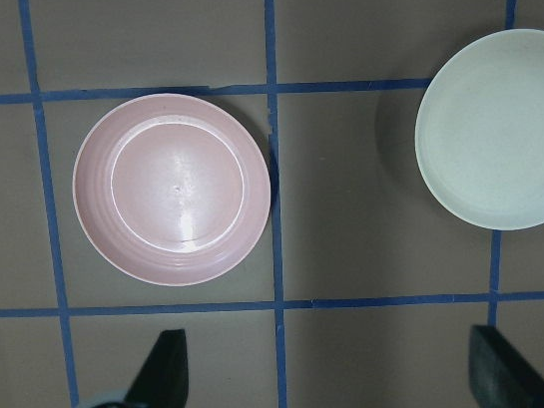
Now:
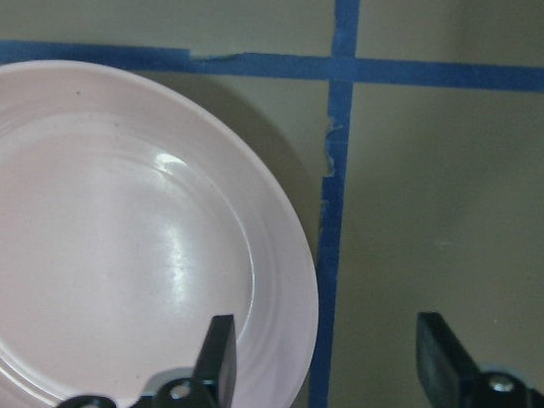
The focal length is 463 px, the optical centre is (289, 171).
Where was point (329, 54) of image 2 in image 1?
[266, 83]
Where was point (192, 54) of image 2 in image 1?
[210, 87]
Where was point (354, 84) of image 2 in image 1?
[277, 94]
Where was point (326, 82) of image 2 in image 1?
[266, 94]
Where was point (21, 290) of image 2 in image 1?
[137, 200]
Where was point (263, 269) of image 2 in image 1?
[247, 178]
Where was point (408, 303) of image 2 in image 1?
[312, 187]
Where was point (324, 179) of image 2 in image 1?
[269, 135]
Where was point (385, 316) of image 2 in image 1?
[303, 195]
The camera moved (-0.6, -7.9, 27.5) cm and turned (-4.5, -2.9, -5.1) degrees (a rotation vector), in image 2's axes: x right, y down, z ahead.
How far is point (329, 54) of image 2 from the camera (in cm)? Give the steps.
Match in image 1: (266, 83)
Lens distortion: small
Corrected for the turn = (266, 83) rotated by (4.5, 2.9, 5.1) degrees = (299, 44)
Disparity in x = 299 − 329 = -30 px
Pixels from centre = 299 − 289 = 10 px
Depth = (focal length × move right − pixels from centre × move ahead) / disparity = (463 × (-0.6) − 10 × 27.5) / (-30) = (-277.8 − 275) / (-30) = -552.8 / (-30) = 18.4 cm
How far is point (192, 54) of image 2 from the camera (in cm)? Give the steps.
Match in image 1: (210, 87)
Lens distortion: small
Corrected for the turn = (210, 87) rotated by (4.5, 2.9, 5.1) degrees = (242, 44)
Disparity in x = 242 − 192 = 50 px
Pixels from centre = 242 − 289 = -47 px
Depth = (focal length × move right − pixels from centre × move ahead) / disparity = (463 × (-0.6) − (-47) × 27.5) / 50 = (-277.8 − (-1292.5)) / 50 = 1014.7 / 50 = 20.3 cm
